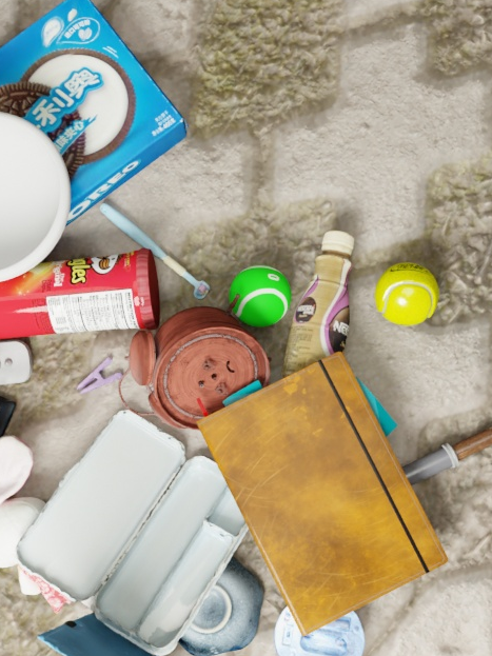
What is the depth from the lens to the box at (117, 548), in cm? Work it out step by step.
Opposite edges: (210, 458), (100, 622)
True span parallel to the image plane ≈ 19.9 cm
Apparent span = √((210 - 100)² + (622 - 458)²) = 197 px
Focal length ≈ 970 px
Depth = focal length × true span / apparent span = 970 × 19.9 / 197 = 98.0 cm
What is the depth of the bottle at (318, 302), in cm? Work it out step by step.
Opposite edges: (337, 230), (313, 362)
True span parallel to the image plane ≈ 14.2 cm
Apparent span = √((337 - 313)² + (362 - 230)²) = 134 px
Depth = focal length × true span / apparent span = 970 × 14.2 / 134 = 102.8 cm
